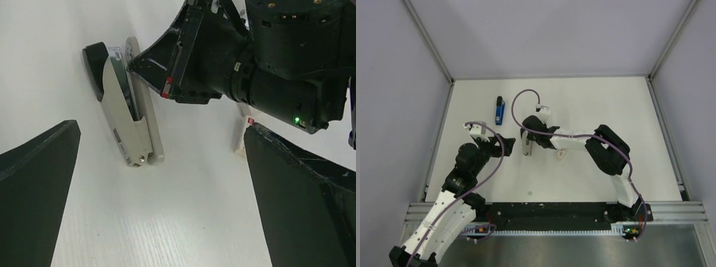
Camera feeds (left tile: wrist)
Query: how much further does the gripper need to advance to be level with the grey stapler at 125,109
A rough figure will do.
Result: I'd say 12 cm.
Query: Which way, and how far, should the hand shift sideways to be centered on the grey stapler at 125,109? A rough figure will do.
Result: Looks like 4 cm left.
